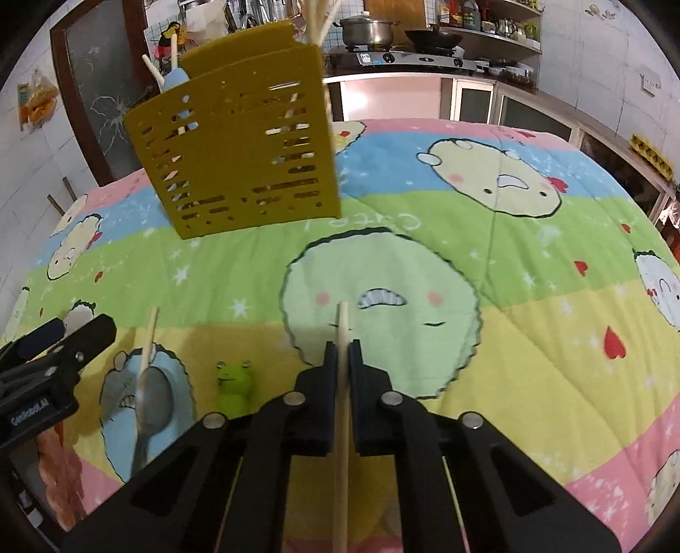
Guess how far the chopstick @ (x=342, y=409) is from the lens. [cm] ~10.7 cm
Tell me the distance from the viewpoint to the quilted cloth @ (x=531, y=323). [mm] ~122 mm
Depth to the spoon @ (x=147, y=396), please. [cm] ~10.6 cm
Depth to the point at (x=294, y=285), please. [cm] ~15.7 cm
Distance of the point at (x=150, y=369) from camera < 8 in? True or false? true
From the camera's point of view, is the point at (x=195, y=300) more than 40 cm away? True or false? false
